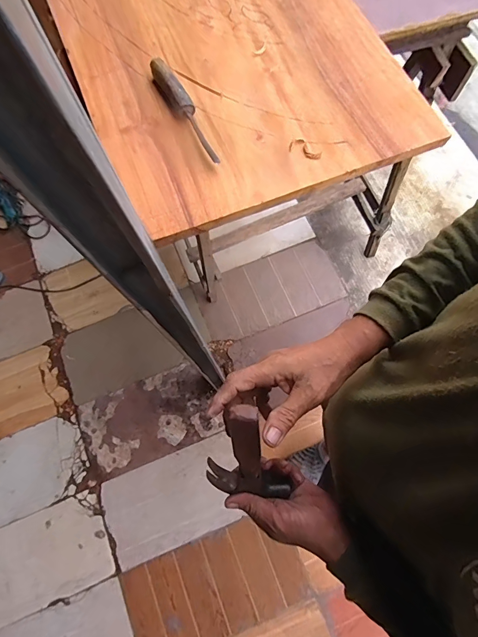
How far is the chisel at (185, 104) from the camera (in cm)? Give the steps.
Edges: (150, 61), (219, 161)
Physical size: about 21.4 cm
Size in the image = sqrt((219 - 150)^2 + (161 - 61)^2) = 121 px
Focal length: about 350 px
Depth = focal length * physical size / size in the image = 350 * 21.4 / 121 = 61.9 cm
